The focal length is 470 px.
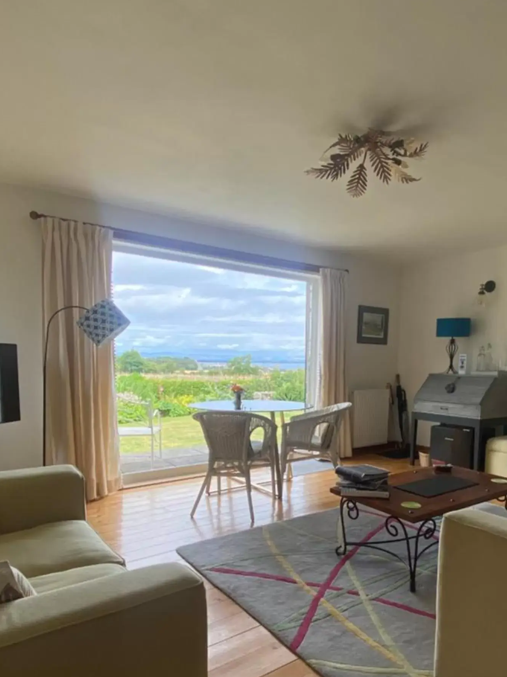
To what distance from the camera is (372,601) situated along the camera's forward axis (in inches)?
78.1

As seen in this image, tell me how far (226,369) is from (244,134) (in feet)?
8.73

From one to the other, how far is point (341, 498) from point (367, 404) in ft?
10.5

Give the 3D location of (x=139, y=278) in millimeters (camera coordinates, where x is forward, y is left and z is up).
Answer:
(4354, 963, 471)

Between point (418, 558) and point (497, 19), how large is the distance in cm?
236

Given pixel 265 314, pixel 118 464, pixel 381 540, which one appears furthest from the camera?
pixel 265 314

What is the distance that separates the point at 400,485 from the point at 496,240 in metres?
3.13

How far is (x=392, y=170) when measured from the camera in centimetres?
297

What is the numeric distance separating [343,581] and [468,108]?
235 cm

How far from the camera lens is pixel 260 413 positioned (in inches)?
156

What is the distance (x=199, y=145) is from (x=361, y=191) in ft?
3.07

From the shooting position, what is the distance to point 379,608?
1.92m

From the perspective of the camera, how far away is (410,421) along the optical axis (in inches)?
215

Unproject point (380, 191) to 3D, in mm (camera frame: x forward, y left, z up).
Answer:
(3384, -903, 989)

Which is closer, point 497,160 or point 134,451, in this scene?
point 497,160

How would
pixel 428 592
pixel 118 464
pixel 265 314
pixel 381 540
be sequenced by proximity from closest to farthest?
pixel 428 592 < pixel 381 540 < pixel 118 464 < pixel 265 314

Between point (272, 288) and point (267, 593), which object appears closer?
point (267, 593)

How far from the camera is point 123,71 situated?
2.19 m

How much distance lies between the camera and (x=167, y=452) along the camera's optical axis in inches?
187

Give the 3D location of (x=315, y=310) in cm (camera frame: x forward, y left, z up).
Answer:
(524, -71, 27)

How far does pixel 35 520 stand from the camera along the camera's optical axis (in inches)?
79.8

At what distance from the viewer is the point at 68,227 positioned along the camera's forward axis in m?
3.84

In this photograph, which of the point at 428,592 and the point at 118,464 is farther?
the point at 118,464
